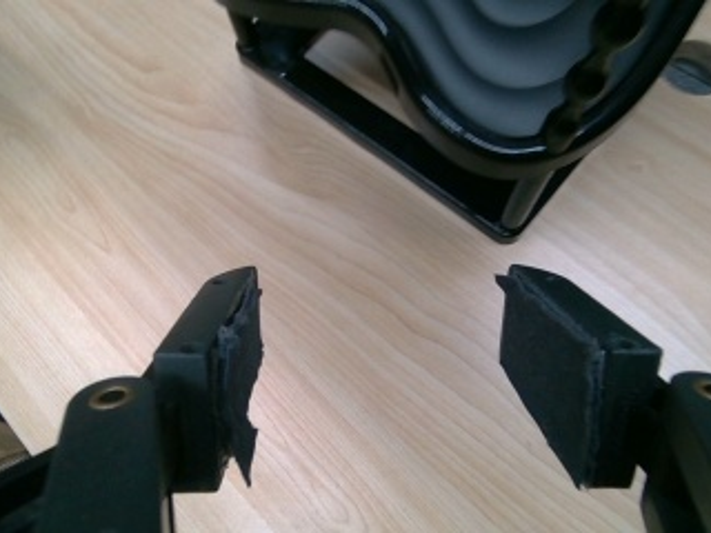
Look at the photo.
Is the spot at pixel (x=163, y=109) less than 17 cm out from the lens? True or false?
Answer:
False
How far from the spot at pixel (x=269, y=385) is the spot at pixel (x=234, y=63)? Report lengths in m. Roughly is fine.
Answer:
Roughly 0.27 m in a straight line.
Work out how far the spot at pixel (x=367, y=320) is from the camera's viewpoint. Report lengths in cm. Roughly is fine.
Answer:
Looks like 32 cm.
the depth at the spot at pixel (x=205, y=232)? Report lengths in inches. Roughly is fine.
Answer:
14 in or so.
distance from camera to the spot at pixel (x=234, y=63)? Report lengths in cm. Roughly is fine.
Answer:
40 cm, roughly.
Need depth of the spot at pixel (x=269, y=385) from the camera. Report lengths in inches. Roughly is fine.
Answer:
Around 12 in.
